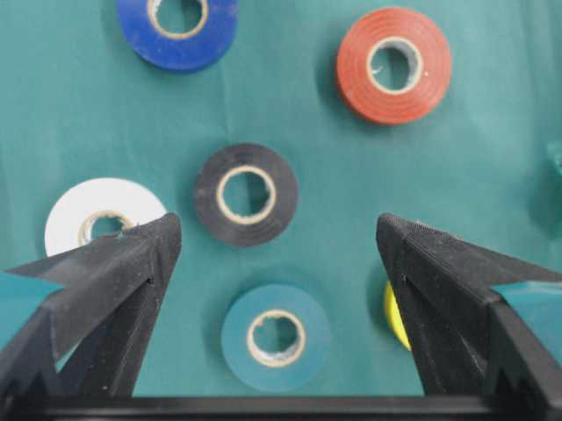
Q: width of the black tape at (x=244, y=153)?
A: 66 millimeters
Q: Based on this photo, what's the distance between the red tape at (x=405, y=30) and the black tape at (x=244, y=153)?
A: 133 millimeters
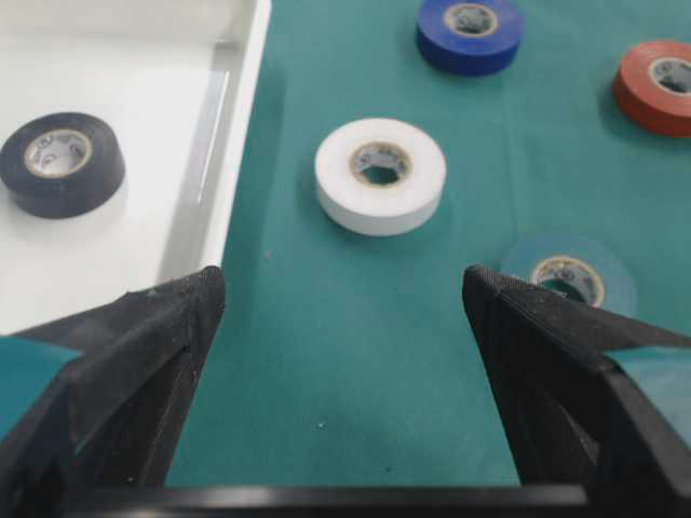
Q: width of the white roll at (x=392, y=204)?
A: 74 millimeters
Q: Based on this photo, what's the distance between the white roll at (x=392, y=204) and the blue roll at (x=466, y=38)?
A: 156 millimeters
